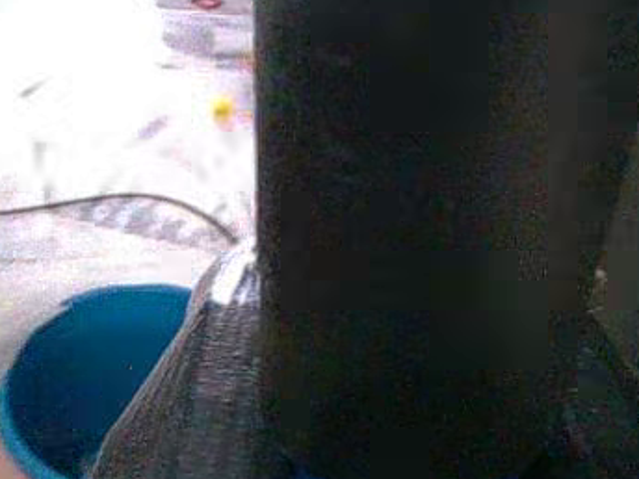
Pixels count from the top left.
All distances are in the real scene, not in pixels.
| the spot at column 34, row 221 / the spot at column 153, row 268 distance | 0.23 metres |
| depth to the spot at column 153, row 268 | 1.21 metres |
| Euclidean the spot at column 524, row 465–the spot at column 153, row 195 | 1.34 metres |
| the spot at column 342, row 470 → the spot at column 41, row 149 length | 1.47 metres |
